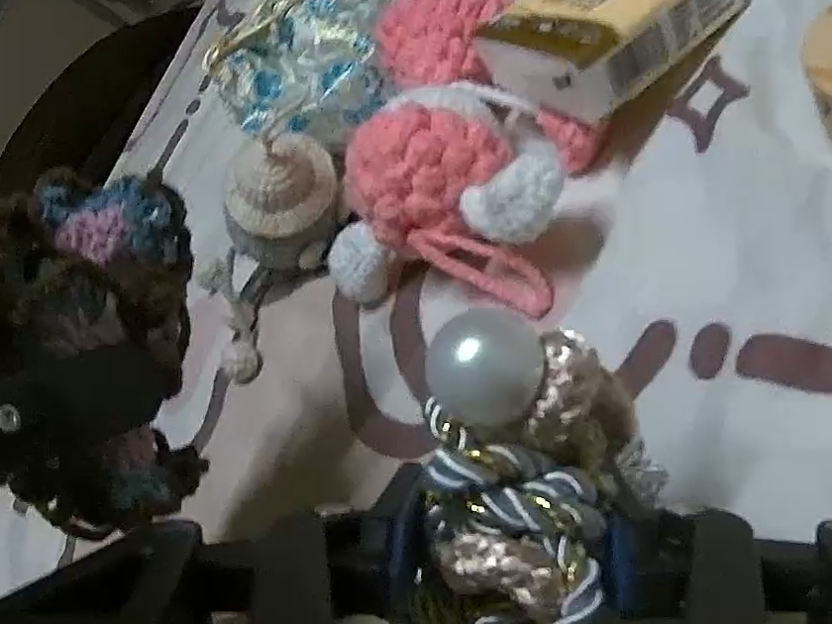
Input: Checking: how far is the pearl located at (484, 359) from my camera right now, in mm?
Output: 102 millimeters
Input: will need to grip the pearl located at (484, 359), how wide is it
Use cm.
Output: 1.7 centimeters
